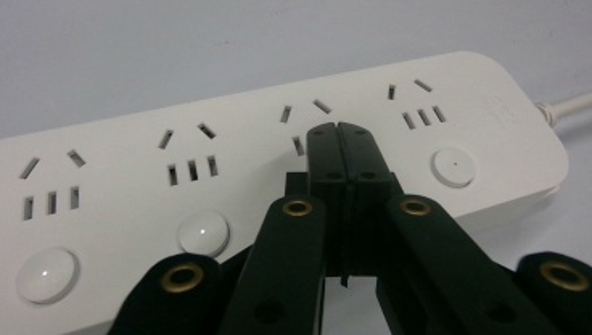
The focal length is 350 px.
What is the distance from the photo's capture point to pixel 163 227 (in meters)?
0.105

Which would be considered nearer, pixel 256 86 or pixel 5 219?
pixel 5 219

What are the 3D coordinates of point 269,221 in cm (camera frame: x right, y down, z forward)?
(-0.5, 1.1, 7.1)

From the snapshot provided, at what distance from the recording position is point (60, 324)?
92mm

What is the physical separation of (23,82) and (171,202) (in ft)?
0.402

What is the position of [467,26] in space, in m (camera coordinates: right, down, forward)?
(0.100, -0.083, 0.200)

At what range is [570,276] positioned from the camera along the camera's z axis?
0.057 m

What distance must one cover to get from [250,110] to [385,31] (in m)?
0.111

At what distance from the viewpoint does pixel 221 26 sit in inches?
7.66

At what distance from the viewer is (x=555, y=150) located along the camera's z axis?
121 millimetres

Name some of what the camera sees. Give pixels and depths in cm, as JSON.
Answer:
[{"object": "round white button", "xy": [203, 232], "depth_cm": 10.3}]

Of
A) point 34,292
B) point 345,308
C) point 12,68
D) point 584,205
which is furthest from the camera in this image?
point 12,68

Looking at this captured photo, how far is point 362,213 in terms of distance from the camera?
0.080 meters

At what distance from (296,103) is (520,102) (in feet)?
0.286

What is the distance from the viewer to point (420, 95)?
0.133 metres

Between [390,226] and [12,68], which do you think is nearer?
[390,226]

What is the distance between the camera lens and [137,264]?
0.328 feet

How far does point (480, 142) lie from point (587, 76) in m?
0.117
